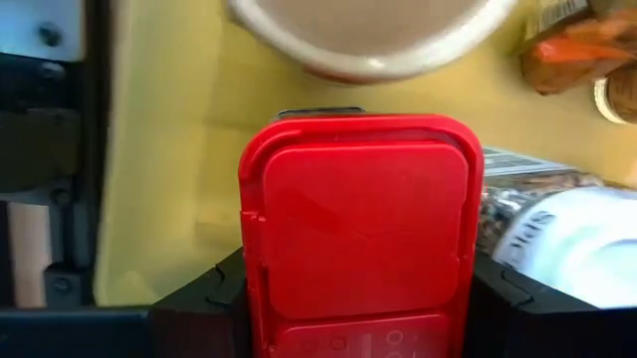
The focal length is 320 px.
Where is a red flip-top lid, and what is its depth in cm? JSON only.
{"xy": [358, 219], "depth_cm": 6.2}
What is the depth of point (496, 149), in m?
0.17
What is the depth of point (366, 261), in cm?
6.4
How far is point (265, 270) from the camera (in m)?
0.06
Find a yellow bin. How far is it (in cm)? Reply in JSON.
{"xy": [170, 149], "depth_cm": 17.1}
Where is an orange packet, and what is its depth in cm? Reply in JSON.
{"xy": [577, 50], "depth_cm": 13.2}
